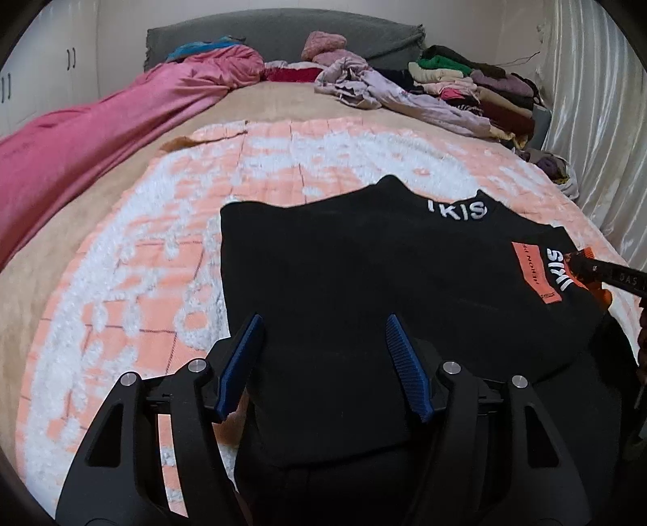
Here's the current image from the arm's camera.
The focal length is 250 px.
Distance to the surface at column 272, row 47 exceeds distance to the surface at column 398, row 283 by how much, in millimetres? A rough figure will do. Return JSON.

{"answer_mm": 1099}

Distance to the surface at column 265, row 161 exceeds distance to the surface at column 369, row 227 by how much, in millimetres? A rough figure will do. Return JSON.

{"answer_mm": 124}

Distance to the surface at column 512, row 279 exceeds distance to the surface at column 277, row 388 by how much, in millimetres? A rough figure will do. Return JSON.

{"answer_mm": 64}

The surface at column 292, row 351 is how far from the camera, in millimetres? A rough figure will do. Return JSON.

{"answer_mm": 109}

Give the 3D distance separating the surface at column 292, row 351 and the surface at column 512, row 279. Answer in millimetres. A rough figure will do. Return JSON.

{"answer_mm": 179}

